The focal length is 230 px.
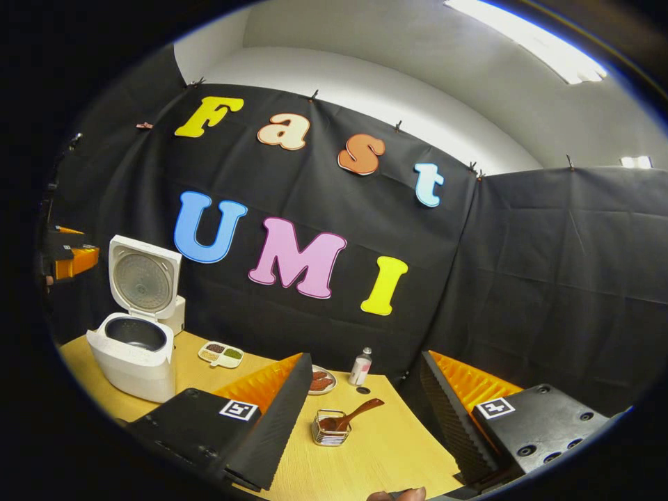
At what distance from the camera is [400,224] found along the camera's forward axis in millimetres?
1009

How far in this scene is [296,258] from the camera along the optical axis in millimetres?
924

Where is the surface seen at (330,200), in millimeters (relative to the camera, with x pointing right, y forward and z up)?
(-17, 952, 245)

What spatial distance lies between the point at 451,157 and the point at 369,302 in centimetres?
106.4

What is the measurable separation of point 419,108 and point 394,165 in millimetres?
908

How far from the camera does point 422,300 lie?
100.5 centimetres

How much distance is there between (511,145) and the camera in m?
1.521

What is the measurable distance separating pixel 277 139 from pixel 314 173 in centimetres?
28.4

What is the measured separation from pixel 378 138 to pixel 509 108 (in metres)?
1.623

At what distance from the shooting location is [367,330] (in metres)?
0.959

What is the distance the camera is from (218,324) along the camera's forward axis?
860 millimetres

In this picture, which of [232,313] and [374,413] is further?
[232,313]

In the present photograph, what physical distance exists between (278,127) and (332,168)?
1.248ft

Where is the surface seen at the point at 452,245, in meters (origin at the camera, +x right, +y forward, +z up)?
(0.617, 1.052, 0.033)

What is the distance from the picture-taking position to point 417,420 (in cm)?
46.3

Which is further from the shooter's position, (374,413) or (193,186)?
(193,186)

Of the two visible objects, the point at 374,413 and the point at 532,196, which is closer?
the point at 374,413

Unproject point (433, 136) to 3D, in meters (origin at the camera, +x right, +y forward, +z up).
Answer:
(0.605, 1.160, 0.844)

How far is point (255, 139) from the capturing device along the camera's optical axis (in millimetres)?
901

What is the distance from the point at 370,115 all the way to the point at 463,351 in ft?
5.240

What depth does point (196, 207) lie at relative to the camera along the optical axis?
846mm
